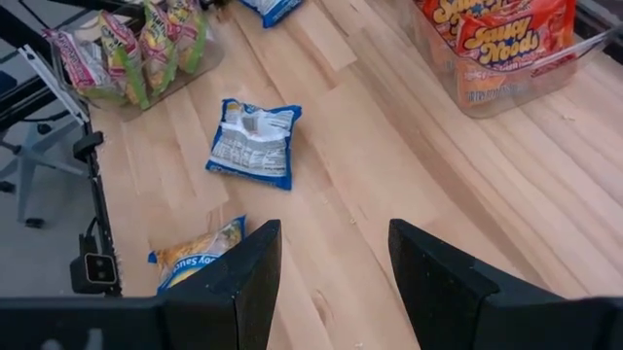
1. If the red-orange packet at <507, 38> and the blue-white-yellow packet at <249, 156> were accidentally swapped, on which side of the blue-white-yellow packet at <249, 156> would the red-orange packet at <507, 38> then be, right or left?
left
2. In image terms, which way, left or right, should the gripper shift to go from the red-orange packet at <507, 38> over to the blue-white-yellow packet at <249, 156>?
left
